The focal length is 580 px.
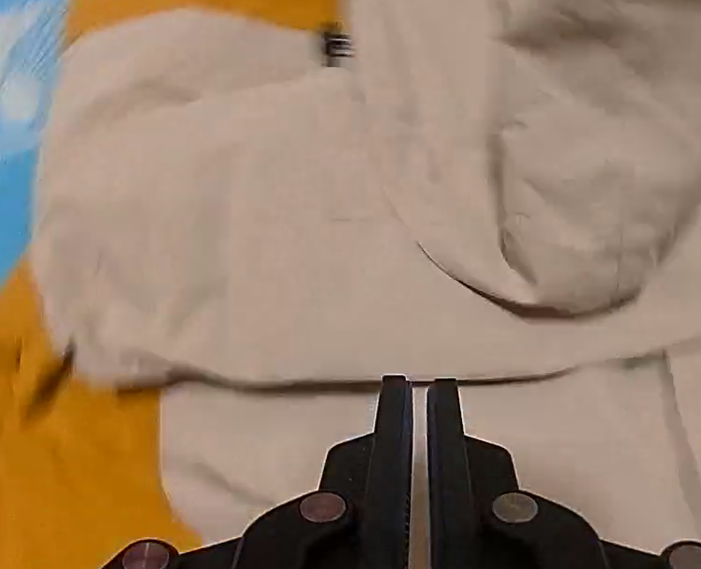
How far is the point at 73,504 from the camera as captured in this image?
18.8 cm

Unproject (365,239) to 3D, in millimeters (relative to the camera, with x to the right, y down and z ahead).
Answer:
(6, -18, 226)

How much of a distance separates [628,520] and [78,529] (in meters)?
0.195

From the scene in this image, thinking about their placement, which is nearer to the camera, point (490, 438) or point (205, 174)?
point (490, 438)

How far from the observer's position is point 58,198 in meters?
0.222

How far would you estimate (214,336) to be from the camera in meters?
0.209

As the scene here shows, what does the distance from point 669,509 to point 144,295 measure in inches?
8.17

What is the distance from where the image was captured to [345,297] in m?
0.215

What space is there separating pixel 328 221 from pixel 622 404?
13.4 centimetres

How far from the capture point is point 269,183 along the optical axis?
0.773ft

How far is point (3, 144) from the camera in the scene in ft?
0.960

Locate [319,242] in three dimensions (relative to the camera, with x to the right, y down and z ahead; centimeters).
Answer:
(-1.2, -1.6, 22.6)

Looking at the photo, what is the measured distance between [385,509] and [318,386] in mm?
115

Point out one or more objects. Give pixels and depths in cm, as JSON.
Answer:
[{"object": "mustard-yellow cloth", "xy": [53, 499], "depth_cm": 18.9}, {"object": "large beige garment", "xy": [287, 210], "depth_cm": 23.1}]

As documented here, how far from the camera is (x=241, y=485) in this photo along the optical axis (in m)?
0.184

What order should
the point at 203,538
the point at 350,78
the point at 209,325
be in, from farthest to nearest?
1. the point at 350,78
2. the point at 209,325
3. the point at 203,538

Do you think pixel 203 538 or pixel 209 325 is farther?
pixel 209 325

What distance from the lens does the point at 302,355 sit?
20.6cm
